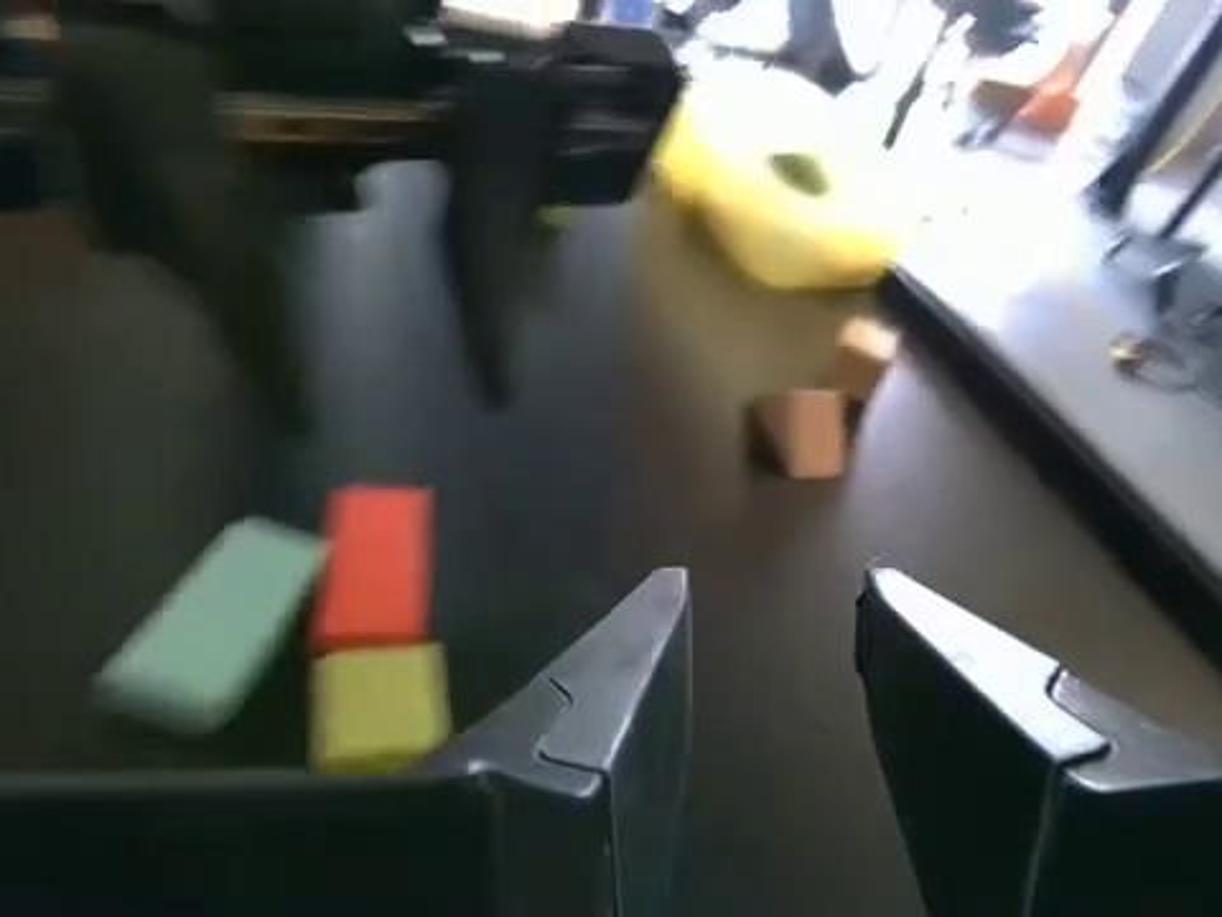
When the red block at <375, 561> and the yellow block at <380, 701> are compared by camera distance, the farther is the red block.
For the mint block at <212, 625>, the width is 0.036 metres.
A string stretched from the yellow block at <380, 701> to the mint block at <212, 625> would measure 0.059 metres.
